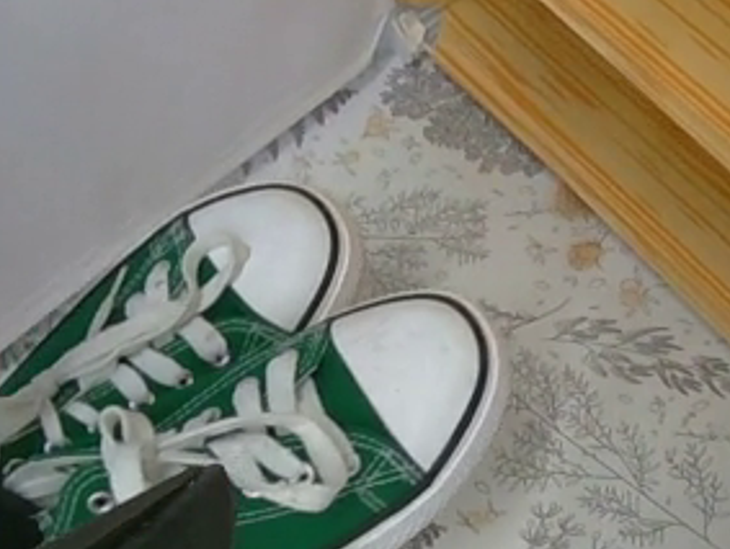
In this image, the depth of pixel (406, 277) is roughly 0.595m.
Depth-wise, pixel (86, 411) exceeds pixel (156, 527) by 0.262m.
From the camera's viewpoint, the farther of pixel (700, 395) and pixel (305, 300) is pixel (700, 395).
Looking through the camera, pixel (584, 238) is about 0.578m away.
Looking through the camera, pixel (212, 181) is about 0.635m away.
